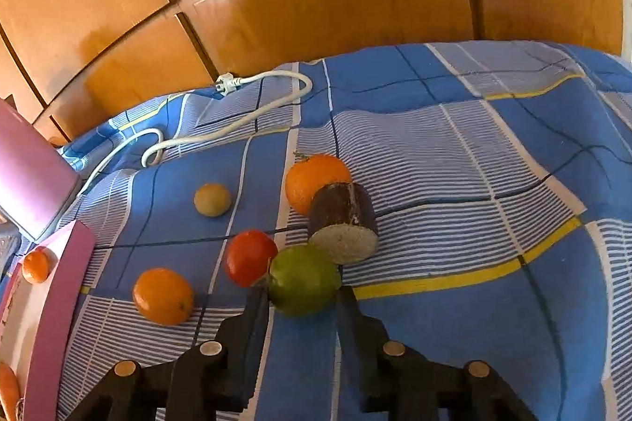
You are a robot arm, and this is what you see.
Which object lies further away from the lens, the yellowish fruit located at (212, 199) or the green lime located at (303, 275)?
The yellowish fruit

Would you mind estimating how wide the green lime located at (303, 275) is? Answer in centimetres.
3.1 centimetres

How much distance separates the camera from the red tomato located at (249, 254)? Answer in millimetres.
145 millimetres

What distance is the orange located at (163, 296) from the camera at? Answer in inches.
5.5 inches

